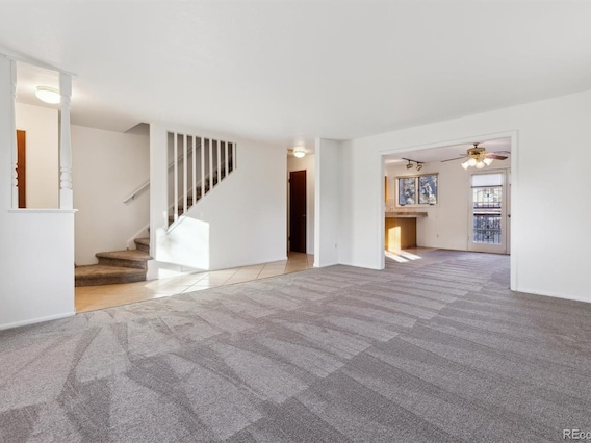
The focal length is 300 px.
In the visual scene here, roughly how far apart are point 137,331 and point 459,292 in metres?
3.77

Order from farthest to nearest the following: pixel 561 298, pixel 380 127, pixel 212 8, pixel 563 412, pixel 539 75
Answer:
pixel 380 127 → pixel 561 298 → pixel 539 75 → pixel 212 8 → pixel 563 412

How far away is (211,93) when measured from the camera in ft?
11.7

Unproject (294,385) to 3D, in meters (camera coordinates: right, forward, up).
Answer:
(0.00, 1.81, -1.00)

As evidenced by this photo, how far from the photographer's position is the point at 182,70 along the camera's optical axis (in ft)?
9.75

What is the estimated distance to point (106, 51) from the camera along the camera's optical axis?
2.65 m

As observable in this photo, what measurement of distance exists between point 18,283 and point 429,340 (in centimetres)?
376

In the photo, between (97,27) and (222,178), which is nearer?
(97,27)

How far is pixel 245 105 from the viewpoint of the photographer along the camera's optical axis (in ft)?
13.1

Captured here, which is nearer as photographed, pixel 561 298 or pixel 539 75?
pixel 539 75

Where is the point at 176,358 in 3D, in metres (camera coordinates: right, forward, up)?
(-0.86, 2.16, -0.99)

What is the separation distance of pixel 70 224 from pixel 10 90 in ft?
4.36

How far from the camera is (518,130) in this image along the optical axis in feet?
13.1

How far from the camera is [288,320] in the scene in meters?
2.90

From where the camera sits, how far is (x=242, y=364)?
81.2 inches

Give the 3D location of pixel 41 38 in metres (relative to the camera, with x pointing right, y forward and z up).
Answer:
(-2.12, 2.50, 1.52)

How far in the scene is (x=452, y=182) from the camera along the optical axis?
28.5 ft

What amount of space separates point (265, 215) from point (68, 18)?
4.55 meters

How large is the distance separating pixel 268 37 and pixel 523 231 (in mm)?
3956

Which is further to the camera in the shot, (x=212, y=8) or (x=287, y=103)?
(x=287, y=103)

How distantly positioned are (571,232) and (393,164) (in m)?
6.43

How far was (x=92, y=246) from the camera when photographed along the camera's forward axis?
5.14 m

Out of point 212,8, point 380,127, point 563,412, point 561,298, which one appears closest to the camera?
point 563,412
